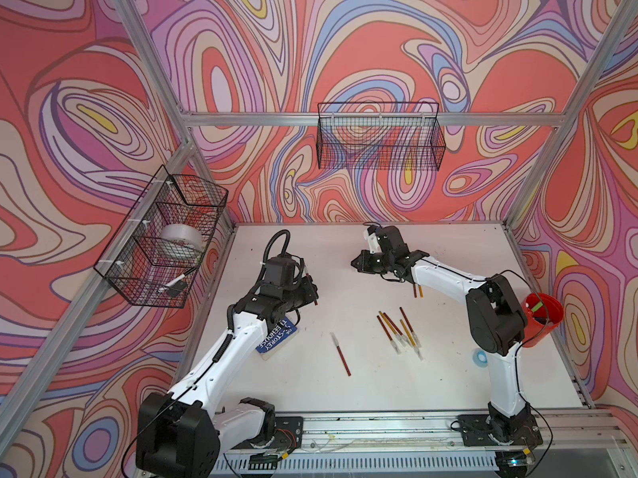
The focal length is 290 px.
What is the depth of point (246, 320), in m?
0.54
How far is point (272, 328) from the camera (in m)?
0.59
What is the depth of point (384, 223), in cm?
126.7
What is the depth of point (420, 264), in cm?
69.5
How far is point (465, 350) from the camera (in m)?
0.89
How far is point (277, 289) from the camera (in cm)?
61.9
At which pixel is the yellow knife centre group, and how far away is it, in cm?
(380, 312), 96.7 cm
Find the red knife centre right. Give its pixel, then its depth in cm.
(416, 339), 90.6 cm
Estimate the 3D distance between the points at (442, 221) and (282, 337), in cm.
81.2
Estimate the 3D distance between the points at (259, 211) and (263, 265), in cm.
65.2
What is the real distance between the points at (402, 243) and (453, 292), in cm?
21.2
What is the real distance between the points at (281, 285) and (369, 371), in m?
0.40
